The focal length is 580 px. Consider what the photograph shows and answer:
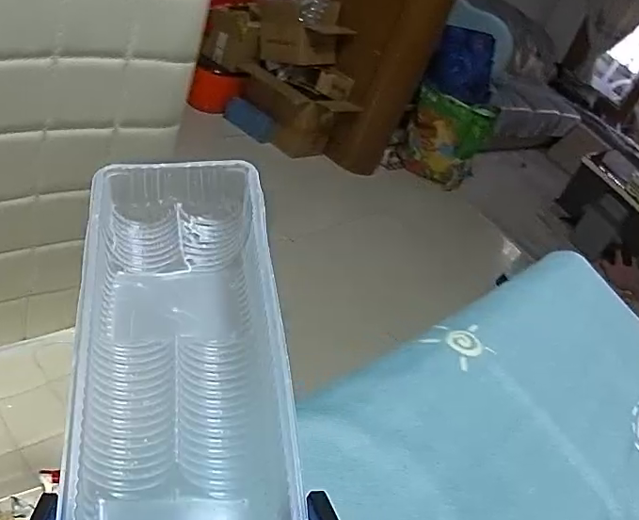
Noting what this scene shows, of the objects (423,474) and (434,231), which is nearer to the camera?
(423,474)

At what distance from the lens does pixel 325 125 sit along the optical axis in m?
2.263

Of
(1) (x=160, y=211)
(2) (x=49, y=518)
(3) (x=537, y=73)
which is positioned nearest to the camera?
(2) (x=49, y=518)

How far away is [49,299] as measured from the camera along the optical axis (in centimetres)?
55.7

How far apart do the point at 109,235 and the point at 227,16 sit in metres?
2.186

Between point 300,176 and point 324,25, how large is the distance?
1.957ft

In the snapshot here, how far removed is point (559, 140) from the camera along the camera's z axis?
14.182 ft

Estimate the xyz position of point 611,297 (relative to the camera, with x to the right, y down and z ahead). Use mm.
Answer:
(286, 22, 514)

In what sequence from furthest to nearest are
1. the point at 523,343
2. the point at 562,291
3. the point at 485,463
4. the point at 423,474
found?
the point at 562,291, the point at 523,343, the point at 485,463, the point at 423,474

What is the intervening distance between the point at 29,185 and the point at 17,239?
0.059m

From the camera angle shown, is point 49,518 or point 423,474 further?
point 423,474

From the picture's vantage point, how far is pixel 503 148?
3.537m

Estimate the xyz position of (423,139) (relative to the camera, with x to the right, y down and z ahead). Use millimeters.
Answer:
(480, -543, 2557)

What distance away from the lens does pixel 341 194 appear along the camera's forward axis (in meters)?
2.164

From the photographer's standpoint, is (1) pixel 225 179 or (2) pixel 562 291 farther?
(2) pixel 562 291

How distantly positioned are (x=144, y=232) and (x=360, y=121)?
2165 millimetres

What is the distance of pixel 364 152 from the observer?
2345 millimetres

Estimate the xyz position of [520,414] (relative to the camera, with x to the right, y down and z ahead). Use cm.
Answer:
(11.6, 8.0, 30.4)

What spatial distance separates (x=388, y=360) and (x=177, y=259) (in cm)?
15.6

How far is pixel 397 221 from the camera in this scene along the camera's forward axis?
218.2cm

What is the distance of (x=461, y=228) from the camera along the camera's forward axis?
2.419 metres

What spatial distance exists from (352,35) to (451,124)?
0.617 meters

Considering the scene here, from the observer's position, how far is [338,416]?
248 mm
